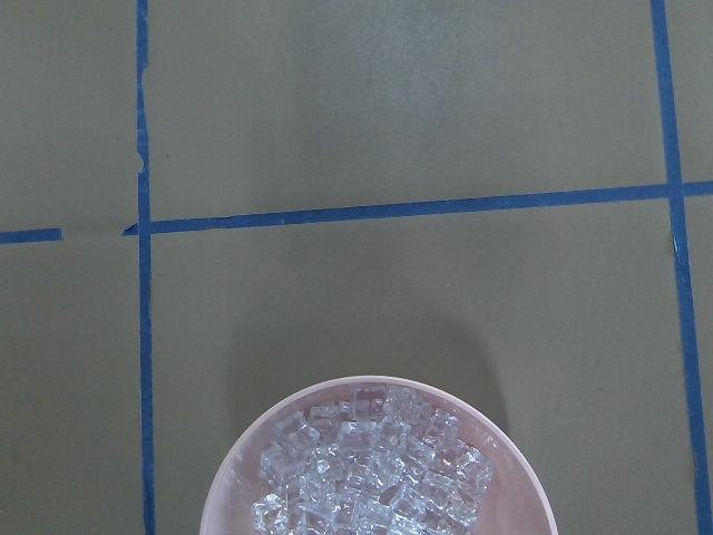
The ice at (373, 474) has a depth from the camera of 13.3 inches.
The picture puts pixel (95, 418) at a depth of 16.3 inches.
The scene depth at pixel (66, 321) is 16.6 inches.
In camera coordinates, pixel (602, 204) has a depth of 14.9 inches.
The scene depth at pixel (568, 213) is 15.0 inches.
From the viewpoint of this photo, pixel (30, 271) is 16.8 inches away.
